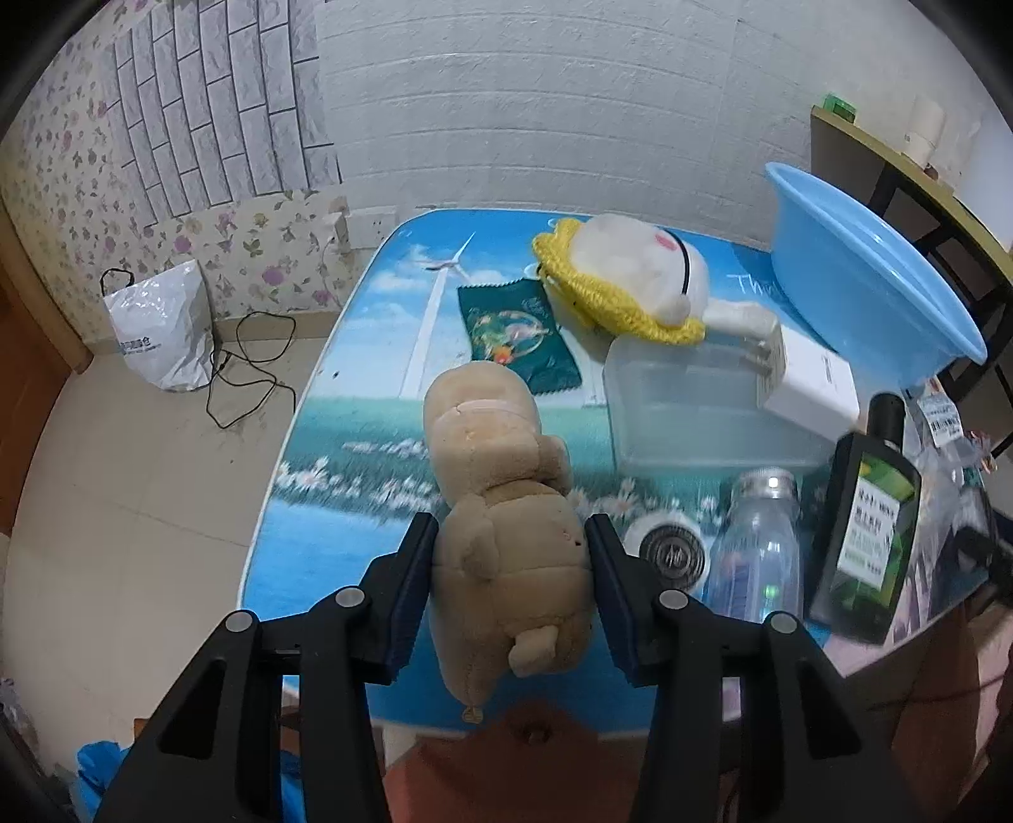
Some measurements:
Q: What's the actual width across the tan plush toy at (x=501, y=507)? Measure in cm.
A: 4.1 centimeters
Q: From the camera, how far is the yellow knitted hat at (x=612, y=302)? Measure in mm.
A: 149 millimeters
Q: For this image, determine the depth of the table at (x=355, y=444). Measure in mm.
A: 167 millimeters
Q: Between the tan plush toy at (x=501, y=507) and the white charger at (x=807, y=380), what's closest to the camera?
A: The tan plush toy
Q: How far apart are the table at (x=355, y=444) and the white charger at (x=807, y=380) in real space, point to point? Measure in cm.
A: 19.6 centimeters
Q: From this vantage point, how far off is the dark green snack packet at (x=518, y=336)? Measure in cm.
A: 19.4 centimeters
